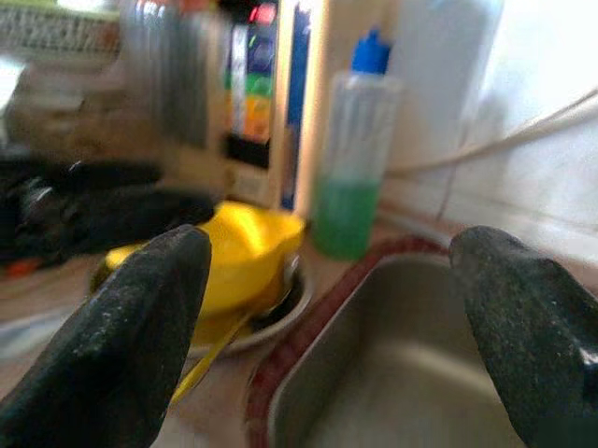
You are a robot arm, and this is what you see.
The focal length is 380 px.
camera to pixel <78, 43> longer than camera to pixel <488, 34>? No.
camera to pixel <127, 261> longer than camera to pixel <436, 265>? No.
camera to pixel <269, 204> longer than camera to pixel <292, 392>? Yes.
